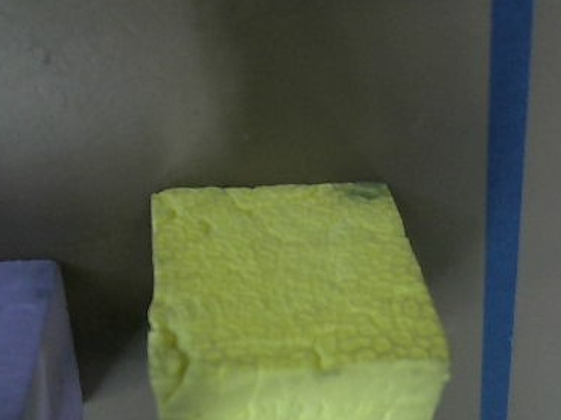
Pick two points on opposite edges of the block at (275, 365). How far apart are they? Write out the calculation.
Real size ≈ 5.6 cm
Opposite edges: (151, 375), (445, 353)
Size in the image = √((445 − 151)² + (375 − 353)²) = 295 px
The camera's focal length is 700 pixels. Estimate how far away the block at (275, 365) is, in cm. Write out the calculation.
Depth = focal length × real size ÷ size in the image = 700 × 5.6 ÷ 295 = 13.3 cm
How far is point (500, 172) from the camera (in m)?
0.189
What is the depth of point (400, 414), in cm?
14.3
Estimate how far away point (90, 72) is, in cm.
15.6
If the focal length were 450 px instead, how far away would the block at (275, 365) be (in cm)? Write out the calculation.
Depth = focal length × real size ÷ size in the image = 450 × 5.6 ÷ 295 = 8.5 cm
